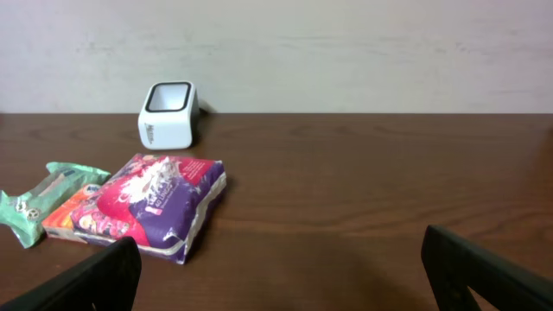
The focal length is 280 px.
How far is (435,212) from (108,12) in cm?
63.8

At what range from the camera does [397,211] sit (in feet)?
1.14

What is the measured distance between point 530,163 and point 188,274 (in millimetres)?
516

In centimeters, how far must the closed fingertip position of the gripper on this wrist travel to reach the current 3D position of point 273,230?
23.6

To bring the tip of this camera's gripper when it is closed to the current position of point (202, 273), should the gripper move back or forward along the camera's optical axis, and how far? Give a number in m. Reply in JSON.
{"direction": "forward", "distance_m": 0.182}

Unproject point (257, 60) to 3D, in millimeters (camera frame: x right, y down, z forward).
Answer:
(-31, -182, 547)

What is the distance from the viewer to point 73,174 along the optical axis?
369 mm

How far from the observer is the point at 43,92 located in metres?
0.62

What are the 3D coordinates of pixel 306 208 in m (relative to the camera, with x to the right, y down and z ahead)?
(0.041, 0.068, 0.353)

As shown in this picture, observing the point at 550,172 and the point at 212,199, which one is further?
the point at 550,172

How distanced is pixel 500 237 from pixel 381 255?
0.465 feet

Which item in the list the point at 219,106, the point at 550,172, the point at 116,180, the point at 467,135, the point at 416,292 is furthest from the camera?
the point at 219,106

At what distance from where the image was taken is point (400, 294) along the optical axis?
0.25 metres

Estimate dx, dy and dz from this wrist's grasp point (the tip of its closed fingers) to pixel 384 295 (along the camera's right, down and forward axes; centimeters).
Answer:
(10.1, 9.3, 15.9)

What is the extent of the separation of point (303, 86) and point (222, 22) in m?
0.20

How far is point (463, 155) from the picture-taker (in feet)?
1.48

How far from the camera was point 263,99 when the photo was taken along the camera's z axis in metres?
0.59

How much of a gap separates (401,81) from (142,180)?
1.622 ft

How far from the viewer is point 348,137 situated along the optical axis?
51.0 cm

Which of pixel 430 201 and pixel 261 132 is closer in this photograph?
pixel 430 201

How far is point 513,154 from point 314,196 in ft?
1.16

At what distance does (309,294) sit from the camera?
0.26 meters

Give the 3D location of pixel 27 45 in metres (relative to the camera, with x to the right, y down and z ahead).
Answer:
(-0.502, -0.222, 0.566)

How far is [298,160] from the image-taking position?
1.480 ft

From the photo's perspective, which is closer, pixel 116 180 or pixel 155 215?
pixel 155 215

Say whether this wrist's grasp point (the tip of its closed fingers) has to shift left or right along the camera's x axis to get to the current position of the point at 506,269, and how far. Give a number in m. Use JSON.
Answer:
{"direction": "right", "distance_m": 0.053}

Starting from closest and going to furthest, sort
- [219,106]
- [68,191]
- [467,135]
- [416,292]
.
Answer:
[416,292]
[68,191]
[467,135]
[219,106]
